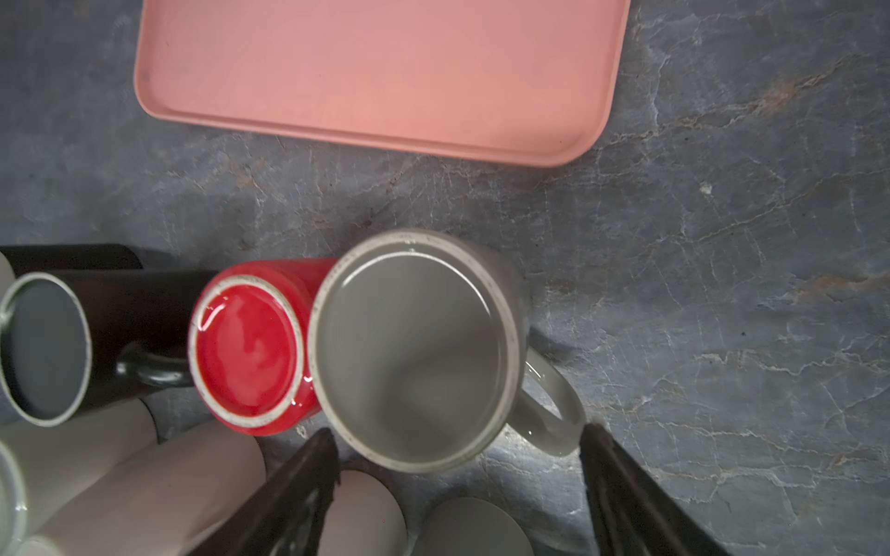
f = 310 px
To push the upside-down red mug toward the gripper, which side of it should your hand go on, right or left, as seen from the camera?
left

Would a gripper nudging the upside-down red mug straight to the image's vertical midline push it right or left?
right

